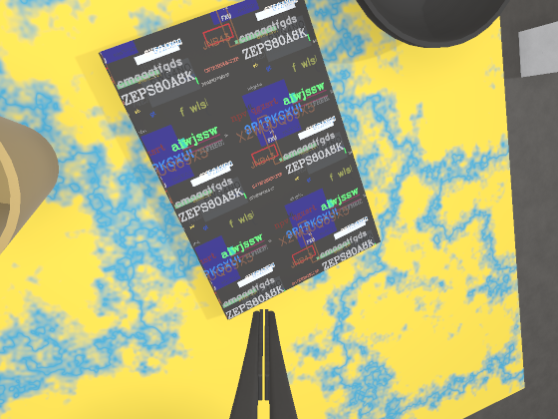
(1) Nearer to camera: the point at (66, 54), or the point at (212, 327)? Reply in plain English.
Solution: Looks like the point at (66, 54).
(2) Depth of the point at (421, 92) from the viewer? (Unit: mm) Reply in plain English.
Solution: 277 mm.
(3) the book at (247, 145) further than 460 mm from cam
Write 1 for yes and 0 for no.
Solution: 0
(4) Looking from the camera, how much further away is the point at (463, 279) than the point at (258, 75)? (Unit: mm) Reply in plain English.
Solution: The point at (463, 279) is farther by 94 mm.
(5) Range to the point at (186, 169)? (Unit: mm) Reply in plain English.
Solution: Maybe 227 mm.
